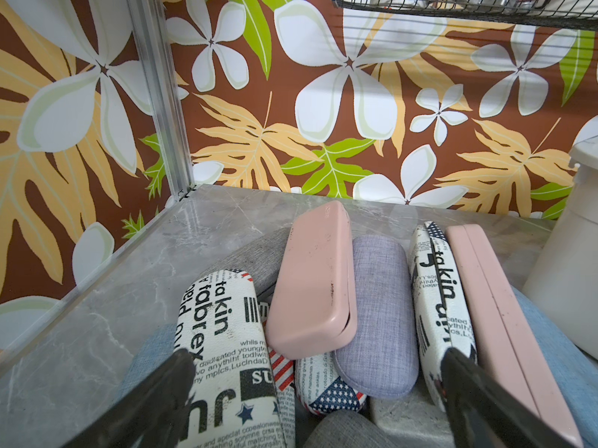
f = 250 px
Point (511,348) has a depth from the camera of 14.1 centimetres.
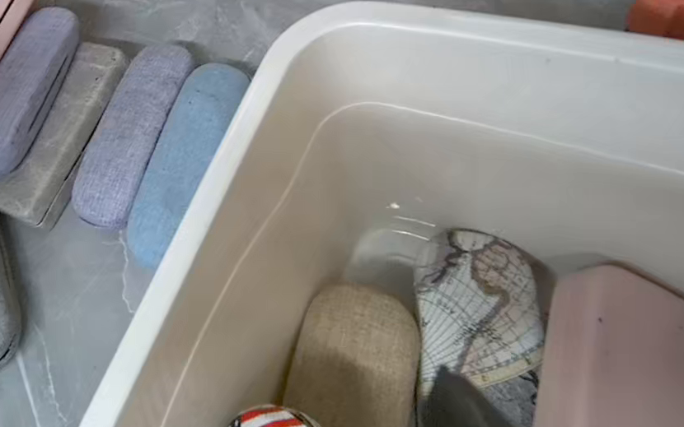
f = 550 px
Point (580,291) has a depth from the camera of 31.8 centimetres.
